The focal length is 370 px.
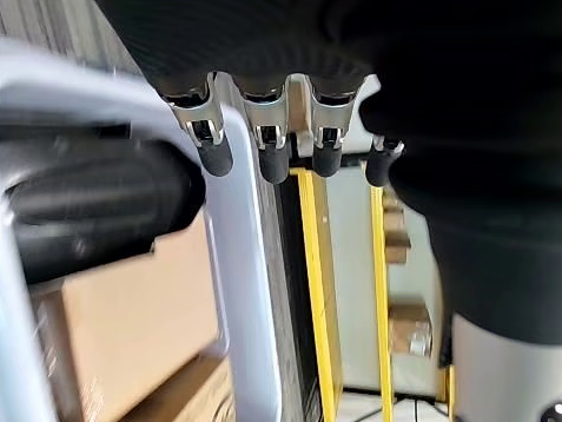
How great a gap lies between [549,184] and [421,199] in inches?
0.68

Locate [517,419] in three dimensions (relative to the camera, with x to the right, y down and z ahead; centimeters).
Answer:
(4.3, 3.7, 6.1)

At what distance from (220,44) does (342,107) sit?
83mm

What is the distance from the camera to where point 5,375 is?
155mm

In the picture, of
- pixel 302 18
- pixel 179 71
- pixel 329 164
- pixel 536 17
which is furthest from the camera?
pixel 329 164

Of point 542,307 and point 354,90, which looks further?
point 354,90

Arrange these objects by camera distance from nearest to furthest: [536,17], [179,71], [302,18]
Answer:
[536,17] < [302,18] < [179,71]

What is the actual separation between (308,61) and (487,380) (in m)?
0.07

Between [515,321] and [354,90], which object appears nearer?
[515,321]

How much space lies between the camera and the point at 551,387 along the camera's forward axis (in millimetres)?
57

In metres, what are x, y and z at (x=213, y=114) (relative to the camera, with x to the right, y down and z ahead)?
(-0.026, -0.037, 0.150)

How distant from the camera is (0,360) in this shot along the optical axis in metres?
0.15

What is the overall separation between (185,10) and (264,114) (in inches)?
3.60

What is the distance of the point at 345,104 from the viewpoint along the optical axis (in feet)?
0.49

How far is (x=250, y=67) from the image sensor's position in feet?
0.29

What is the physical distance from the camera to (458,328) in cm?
6.6

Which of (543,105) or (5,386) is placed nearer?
(543,105)

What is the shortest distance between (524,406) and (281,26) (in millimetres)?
79

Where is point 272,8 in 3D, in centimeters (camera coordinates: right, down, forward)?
(-0.1, -3.2, 6.5)

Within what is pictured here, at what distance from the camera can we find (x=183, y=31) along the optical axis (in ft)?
0.25

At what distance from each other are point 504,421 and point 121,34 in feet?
0.35

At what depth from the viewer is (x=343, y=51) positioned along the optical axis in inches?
2.65

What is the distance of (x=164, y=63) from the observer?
0.297ft
